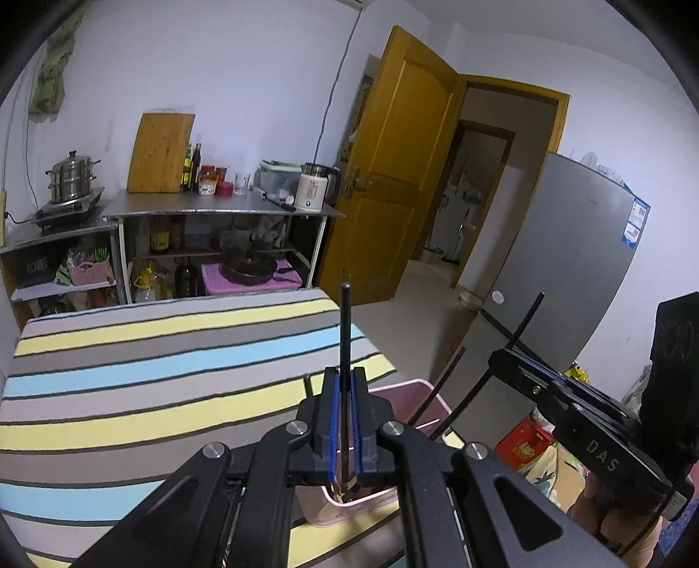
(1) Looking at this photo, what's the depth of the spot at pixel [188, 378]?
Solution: 13.7 in.
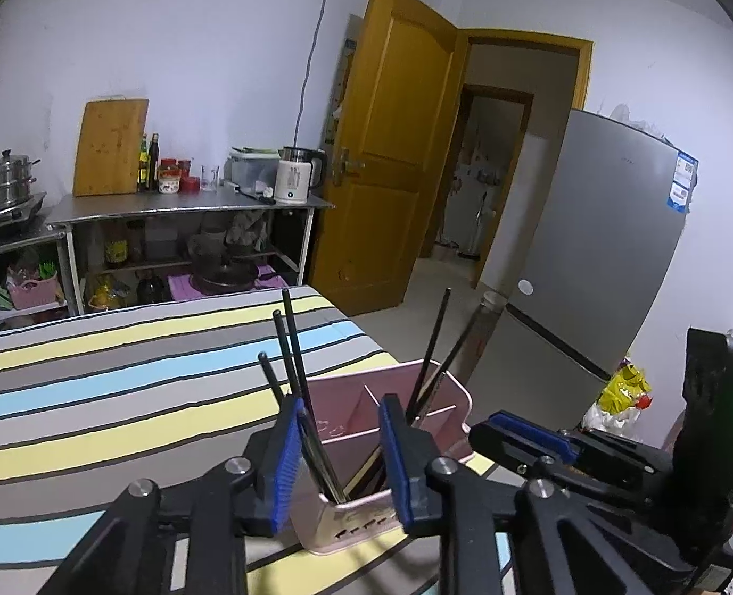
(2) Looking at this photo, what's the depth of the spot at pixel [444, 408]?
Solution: 11.3 in.
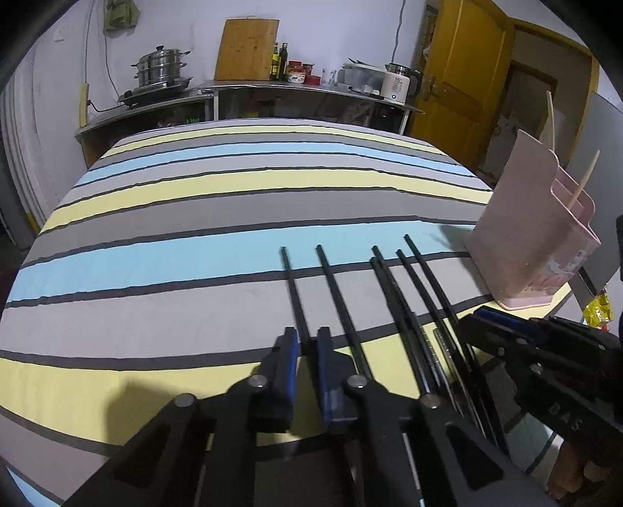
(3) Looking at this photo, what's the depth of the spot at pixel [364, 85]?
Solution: 41.6 in.
